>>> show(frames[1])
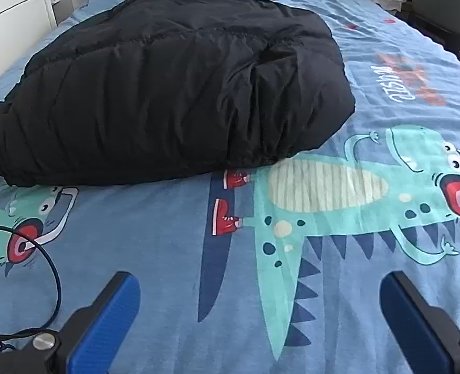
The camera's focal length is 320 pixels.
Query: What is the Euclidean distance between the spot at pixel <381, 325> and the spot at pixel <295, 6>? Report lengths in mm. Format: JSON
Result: {"answer_mm": 1028}
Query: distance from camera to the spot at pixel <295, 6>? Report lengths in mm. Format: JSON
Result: {"answer_mm": 951}
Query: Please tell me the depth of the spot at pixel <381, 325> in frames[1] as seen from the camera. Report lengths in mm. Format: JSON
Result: {"answer_mm": 234}
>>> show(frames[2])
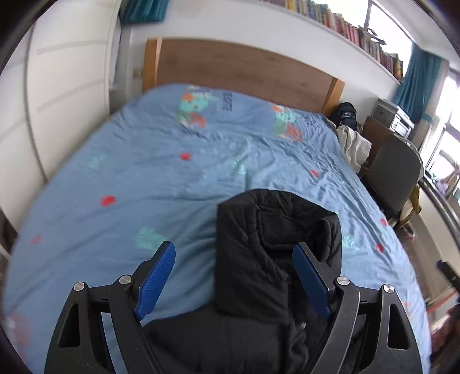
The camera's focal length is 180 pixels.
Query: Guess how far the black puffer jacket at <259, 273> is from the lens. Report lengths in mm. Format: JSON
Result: {"answer_mm": 280}
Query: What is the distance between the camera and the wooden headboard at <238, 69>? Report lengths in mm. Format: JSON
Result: {"answer_mm": 1024}
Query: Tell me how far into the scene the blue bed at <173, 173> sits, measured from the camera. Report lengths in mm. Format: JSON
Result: {"answer_mm": 520}
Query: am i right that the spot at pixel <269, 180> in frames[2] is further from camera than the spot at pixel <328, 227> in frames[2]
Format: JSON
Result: {"answer": true}
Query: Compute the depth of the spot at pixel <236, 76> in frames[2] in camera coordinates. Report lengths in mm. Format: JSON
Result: {"answer_mm": 1059}
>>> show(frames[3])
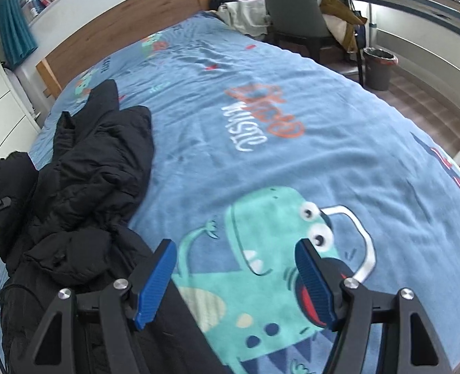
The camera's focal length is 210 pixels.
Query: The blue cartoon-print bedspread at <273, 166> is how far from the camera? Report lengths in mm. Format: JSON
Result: {"answer_mm": 265}
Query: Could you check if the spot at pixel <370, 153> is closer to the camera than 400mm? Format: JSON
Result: {"answer": true}
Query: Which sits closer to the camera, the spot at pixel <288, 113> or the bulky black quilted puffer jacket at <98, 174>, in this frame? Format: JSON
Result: {"answer": "bulky black quilted puffer jacket at <98, 174>"}
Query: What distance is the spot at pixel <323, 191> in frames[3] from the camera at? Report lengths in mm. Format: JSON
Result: {"answer_mm": 226}
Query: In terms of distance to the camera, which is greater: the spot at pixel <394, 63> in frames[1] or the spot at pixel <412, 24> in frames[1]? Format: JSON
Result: {"answer": "spot at pixel <412, 24> in frames[1]"}
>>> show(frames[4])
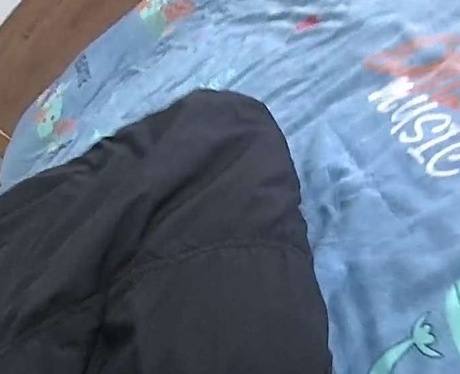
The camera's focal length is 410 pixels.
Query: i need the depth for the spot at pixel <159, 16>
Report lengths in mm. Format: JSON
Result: {"answer_mm": 1237}
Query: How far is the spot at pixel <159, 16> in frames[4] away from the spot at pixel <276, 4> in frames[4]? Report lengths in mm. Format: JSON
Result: {"answer_mm": 604}
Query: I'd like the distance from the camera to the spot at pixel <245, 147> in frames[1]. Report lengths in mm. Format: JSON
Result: {"answer_mm": 334}
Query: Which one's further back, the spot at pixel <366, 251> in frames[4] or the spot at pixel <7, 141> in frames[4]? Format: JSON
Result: {"answer": "spot at pixel <7, 141> in frames[4]"}
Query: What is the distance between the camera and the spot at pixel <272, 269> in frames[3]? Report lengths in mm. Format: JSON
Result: {"answer_mm": 192}
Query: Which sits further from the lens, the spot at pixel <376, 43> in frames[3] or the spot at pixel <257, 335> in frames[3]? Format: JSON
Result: {"answer": "spot at pixel <376, 43> in frames[3]"}
